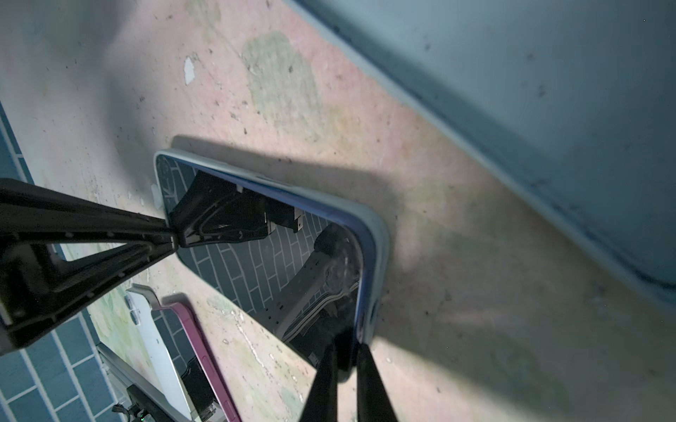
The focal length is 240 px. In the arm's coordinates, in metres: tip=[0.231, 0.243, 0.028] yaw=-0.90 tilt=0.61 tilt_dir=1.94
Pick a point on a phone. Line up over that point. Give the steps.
Phone: at (289, 248)
Spot straight below the gripper: (346, 350)
Error right in the picture ≈ -0.034 m
Error up in the picture ≈ 0.032 m
Picture right, in the arm's axes = (cos(yaw), sin(yaw)) = (cos(-0.90), sin(-0.90)) = (0.622, -0.783)
Picture up, in the arm's axes = (-sin(yaw), cos(yaw)) = (0.783, 0.622)
Move = error right · picture right + error up · picture up = -0.034 · (0.622, -0.783) + 0.032 · (0.783, 0.622) = (0.004, 0.047) m
Target = tip + move = (0.231, 0.243) + (0.004, 0.047) = (0.235, 0.290) m
Length of the move = √(0.004² + 0.047²) = 0.047 m
Lined up already (within 0.02 m)? 0.047 ≥ 0.02, so no
